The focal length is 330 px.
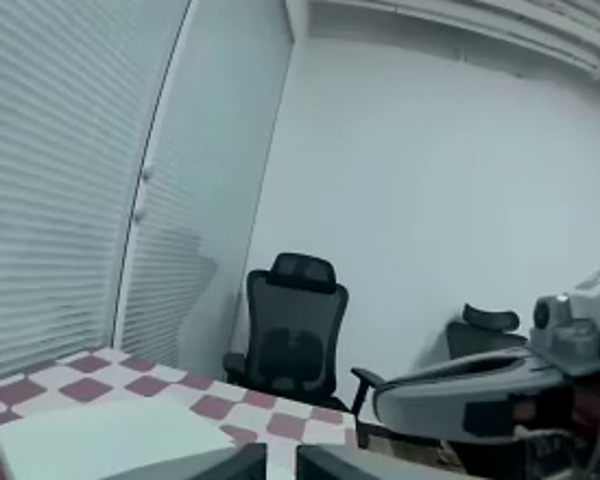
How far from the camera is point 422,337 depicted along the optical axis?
6.306ft

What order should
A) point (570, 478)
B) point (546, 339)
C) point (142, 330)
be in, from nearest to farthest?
point (570, 478) < point (546, 339) < point (142, 330)

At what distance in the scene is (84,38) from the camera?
526mm

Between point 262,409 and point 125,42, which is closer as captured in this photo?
point 262,409

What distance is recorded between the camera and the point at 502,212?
2.034 m

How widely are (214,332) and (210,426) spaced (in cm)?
125.1

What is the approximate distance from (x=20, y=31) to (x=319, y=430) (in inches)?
33.48

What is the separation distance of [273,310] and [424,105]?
1.695m

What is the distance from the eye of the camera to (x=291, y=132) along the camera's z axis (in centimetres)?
209.8

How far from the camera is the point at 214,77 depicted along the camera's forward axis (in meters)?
1.099

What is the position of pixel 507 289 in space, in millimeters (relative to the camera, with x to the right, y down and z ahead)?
(1368, 291, 1960)

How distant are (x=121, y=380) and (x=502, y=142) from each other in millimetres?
2547

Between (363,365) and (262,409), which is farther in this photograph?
(363,365)

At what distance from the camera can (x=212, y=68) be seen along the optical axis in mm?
1071

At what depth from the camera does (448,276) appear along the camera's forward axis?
1.974 m

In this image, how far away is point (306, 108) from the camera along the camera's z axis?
2.129m

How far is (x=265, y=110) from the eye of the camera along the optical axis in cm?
175.2

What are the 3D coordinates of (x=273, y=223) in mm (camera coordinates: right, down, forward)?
(-159, -102, 2007)

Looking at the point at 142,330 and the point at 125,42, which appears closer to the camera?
the point at 125,42

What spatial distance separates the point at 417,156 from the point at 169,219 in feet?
5.506

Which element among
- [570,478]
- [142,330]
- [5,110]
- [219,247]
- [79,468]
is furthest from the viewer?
[219,247]

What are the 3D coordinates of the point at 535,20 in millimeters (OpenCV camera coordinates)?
(1550, -1501, 1768)

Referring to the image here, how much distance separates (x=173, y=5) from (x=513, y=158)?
2245mm
